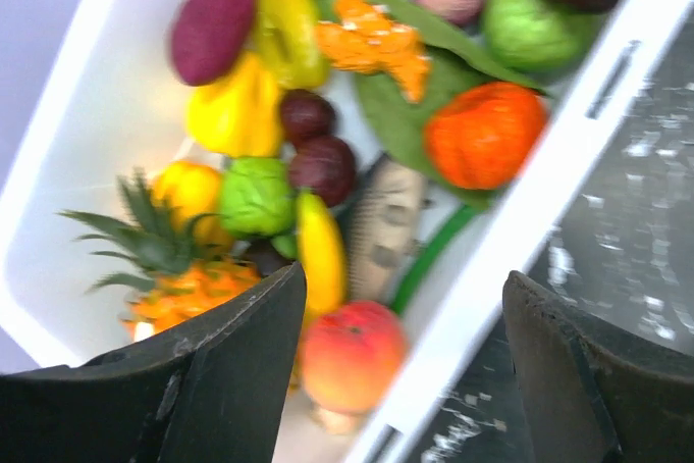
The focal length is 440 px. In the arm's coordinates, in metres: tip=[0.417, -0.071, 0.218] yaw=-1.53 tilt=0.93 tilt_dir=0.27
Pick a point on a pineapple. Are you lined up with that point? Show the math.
Pineapple: at (189, 278)
Where the gripper would land if it went straight down: (485, 252)
Error right in the image ≈ -0.161 m
Error up in the image ≈ -0.012 m
Image right, in the arm's axes = (cos(yaw), sin(yaw)) = (cos(-1.53), sin(-1.53)) = (0.041, -0.999)
Image up, in the arm's axes = (-sin(yaw), cos(yaw)) = (0.999, 0.041)
Move = error right × image right + error up × image up = -0.161 × (0.041, -0.999) + (-0.012) × (0.999, 0.041) = (-0.019, 0.160) m
Target = tip + move = (0.417, -0.071) + (-0.019, 0.160) = (0.398, 0.089) m
Distance to move = √((-0.019)² + 0.160²) = 0.161 m
Lined up (within 0.02 m)? 0.161 ≥ 0.02, so no
